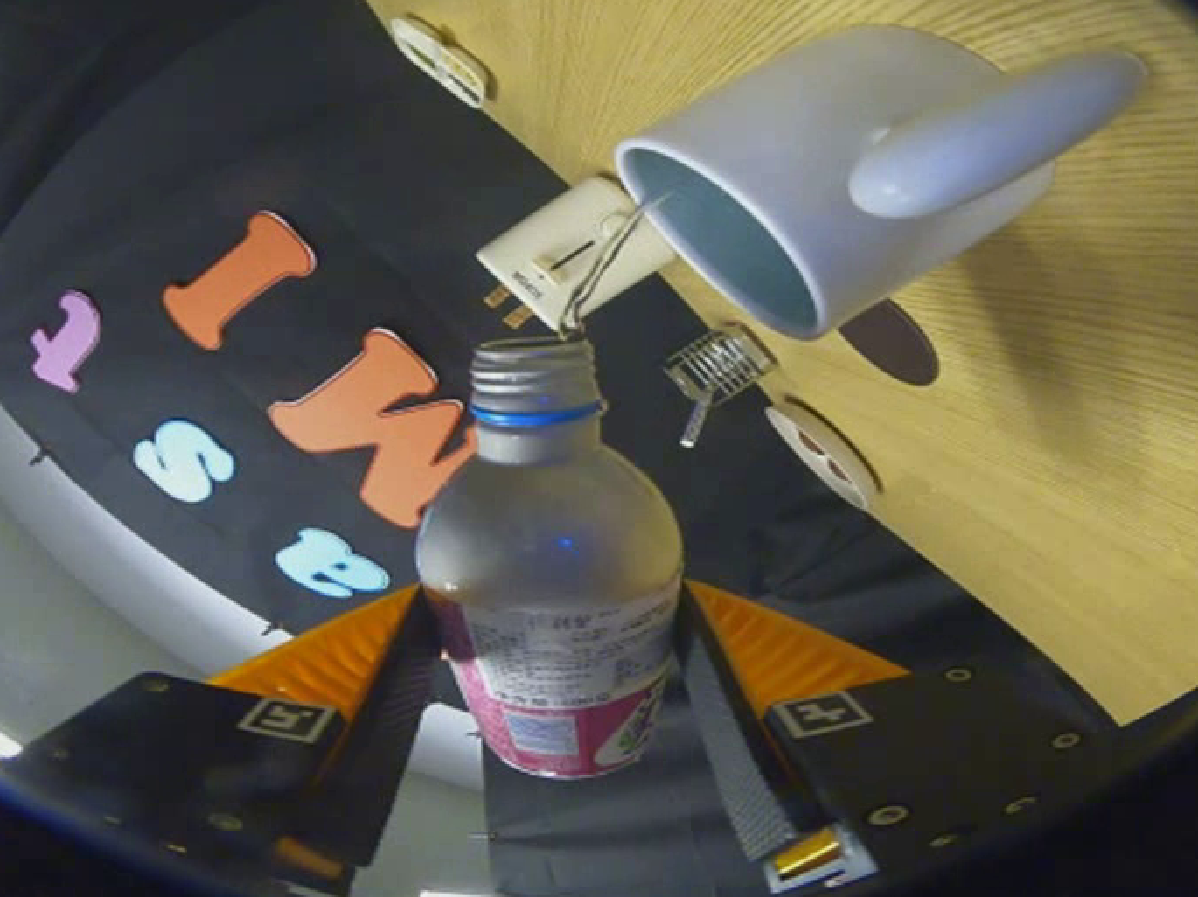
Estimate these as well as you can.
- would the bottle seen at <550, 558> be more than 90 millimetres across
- No
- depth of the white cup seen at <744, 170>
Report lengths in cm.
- Approx. 9.7 centimetres
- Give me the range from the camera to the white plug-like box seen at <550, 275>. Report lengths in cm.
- Approx. 41.6 centimetres
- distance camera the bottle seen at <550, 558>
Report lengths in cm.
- Approx. 10.9 centimetres
